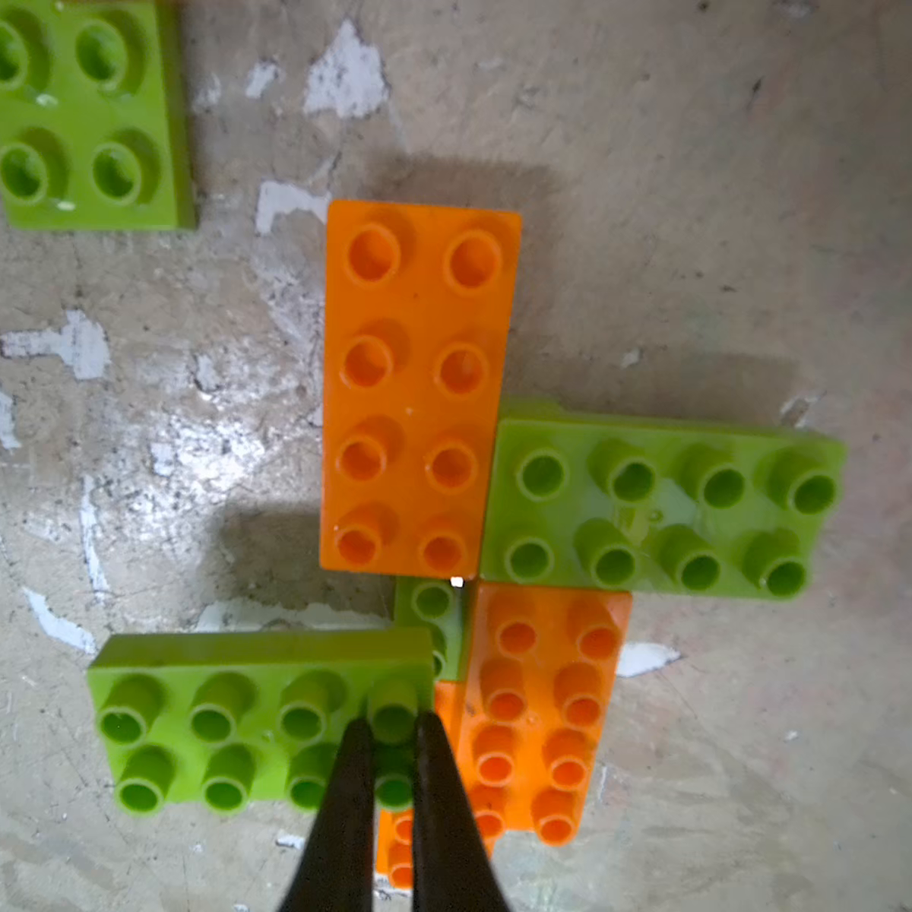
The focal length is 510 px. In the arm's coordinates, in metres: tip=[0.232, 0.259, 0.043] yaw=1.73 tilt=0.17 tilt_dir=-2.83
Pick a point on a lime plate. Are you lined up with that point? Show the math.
Lime plate: pixel (259, 720)
Where the gripper would land: (389, 746)
Error right in the picture ≈ -0.025 m
Error up in the picture ≈ 0.003 m
Picture right, in the arm's axes = (cos(yaw), sin(yaw)) = (cos(1.73), sin(1.73)) = (-0.159, 0.987)
Picture up, in the arm's axes = (-sin(yaw), cos(yaw)) = (-0.987, -0.159)
Move = error right * picture right + error up * picture up = -0.025 * (-0.159, 0.987) + 0.003 * (-0.987, -0.159) = (0.001, -0.025) m
Goal = tip + move = (0.232, 0.259) + (0.001, -0.025) = (0.233, 0.234) m
Distance to move = sqrt(0.001^2 + (-0.025)^2) = 0.025 m
Lined up (within 0.02 m)? 0.025 >= 0.02, so no
